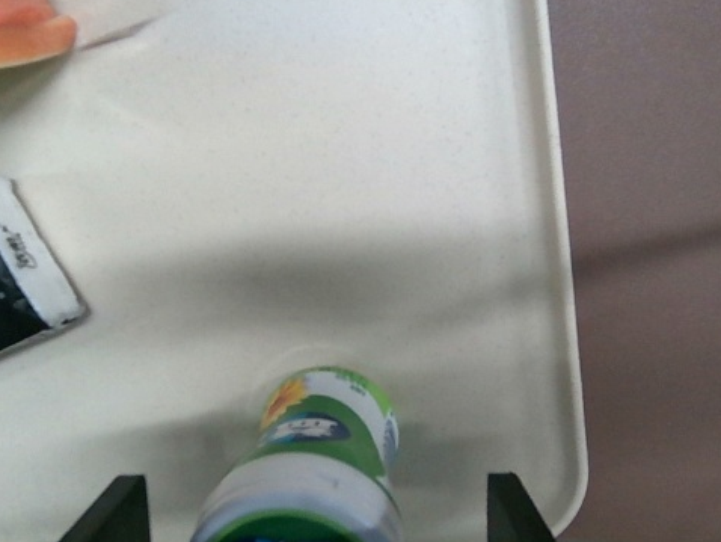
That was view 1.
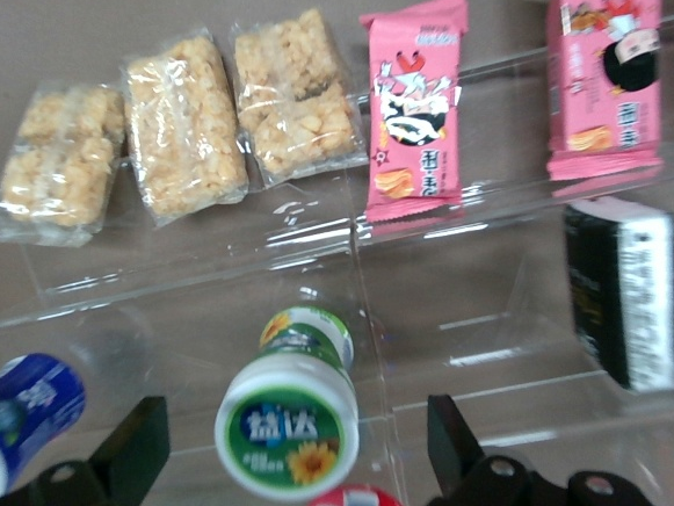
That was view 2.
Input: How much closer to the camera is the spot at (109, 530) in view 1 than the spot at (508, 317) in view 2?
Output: 8.3 inches
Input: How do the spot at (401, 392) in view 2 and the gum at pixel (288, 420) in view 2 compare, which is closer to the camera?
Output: The gum at pixel (288, 420) in view 2
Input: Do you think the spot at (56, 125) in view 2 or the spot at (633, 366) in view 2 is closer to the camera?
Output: The spot at (633, 366) in view 2
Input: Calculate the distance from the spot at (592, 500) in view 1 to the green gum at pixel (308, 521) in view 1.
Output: 5.5 inches
